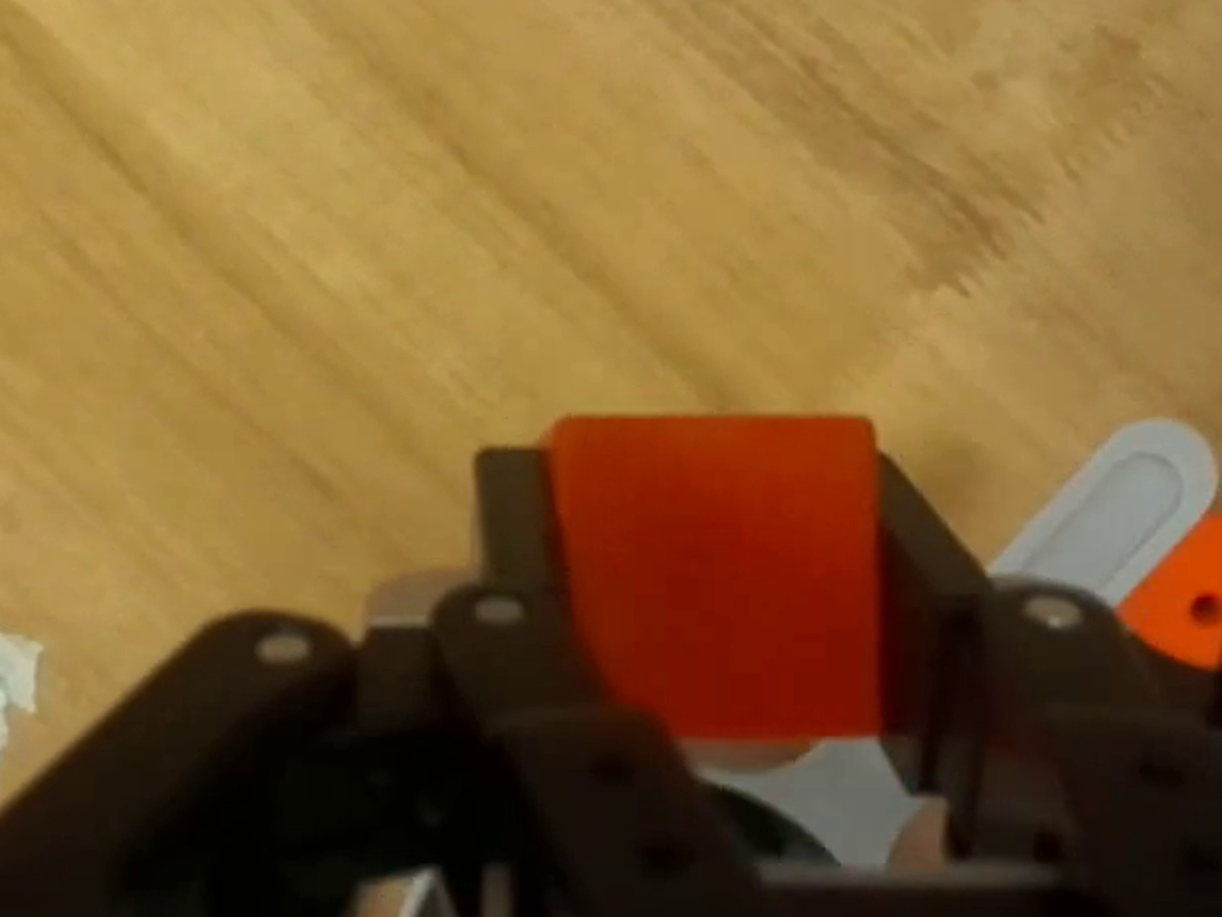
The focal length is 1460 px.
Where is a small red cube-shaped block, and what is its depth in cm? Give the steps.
Pixel: (717, 580)
Opposite edges: (713, 417), (713, 743)
Apparent size = 743 - 417 = 326 px
True size: about 3.3 cm
Depth = focal length * true size / apparent size = 1460 * 3.3 / 326 = 14.8 cm
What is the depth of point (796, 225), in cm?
27.9
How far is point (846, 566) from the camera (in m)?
0.148
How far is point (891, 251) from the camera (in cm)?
27.8
